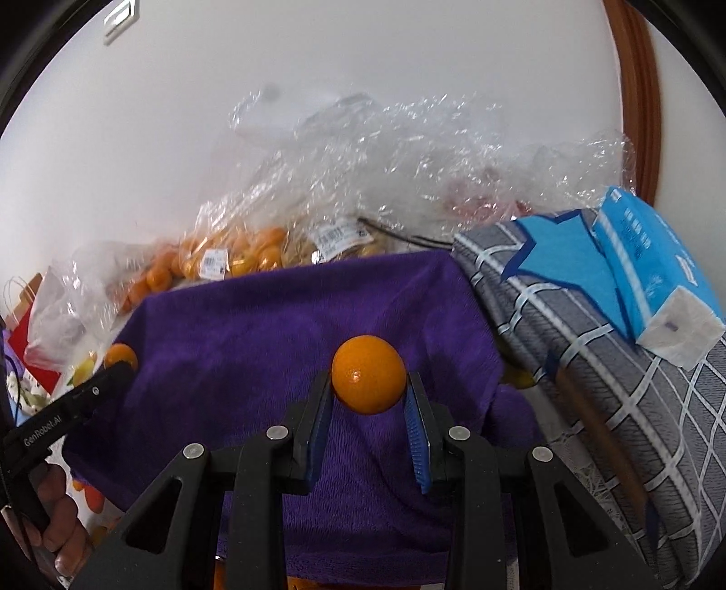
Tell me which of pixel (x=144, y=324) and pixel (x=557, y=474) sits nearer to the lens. Pixel (x=557, y=474).
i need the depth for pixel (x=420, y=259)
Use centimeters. 20.8 cm.
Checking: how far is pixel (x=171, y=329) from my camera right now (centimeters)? 23.3 cm.
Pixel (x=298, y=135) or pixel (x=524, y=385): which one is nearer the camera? Pixel (x=524, y=385).
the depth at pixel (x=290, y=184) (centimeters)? 30.2 cm.
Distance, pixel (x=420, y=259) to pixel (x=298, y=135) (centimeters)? 23.1 cm.
